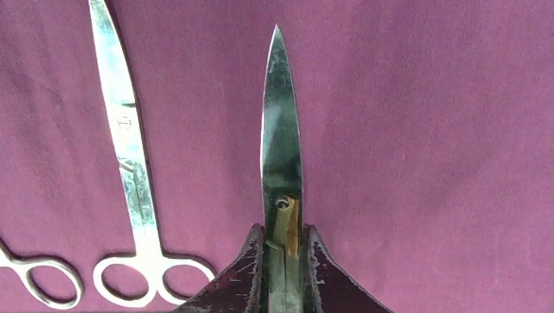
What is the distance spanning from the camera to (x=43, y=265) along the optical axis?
0.174 m

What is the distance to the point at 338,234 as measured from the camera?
0.536 feet

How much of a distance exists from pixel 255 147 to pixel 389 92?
50 millimetres

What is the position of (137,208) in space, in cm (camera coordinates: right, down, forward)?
(-5.4, 2.0, 16.1)

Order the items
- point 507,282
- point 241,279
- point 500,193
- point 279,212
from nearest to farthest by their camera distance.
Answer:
point 241,279
point 279,212
point 500,193
point 507,282

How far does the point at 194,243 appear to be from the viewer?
6.63 inches

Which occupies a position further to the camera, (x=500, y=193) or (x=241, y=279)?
(x=500, y=193)

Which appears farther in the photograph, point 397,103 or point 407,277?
point 407,277

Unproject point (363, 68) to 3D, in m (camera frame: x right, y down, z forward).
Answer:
(0.028, -0.028, 0.133)

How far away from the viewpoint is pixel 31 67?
0.137 metres

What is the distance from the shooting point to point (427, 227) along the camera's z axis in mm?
160

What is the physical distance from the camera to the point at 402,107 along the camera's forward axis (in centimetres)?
13.8

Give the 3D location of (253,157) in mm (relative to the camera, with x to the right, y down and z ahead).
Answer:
(-8, 0, 149)

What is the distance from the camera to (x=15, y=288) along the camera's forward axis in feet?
0.600

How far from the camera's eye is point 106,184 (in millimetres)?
157

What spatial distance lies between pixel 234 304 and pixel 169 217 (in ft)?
0.297

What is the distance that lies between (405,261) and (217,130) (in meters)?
0.095

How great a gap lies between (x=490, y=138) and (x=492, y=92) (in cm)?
1.7

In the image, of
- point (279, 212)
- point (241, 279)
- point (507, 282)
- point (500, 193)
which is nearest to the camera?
point (241, 279)

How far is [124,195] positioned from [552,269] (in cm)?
18.2

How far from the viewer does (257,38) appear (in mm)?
130

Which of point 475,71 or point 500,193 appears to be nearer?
point 475,71

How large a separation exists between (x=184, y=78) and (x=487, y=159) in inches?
4.36
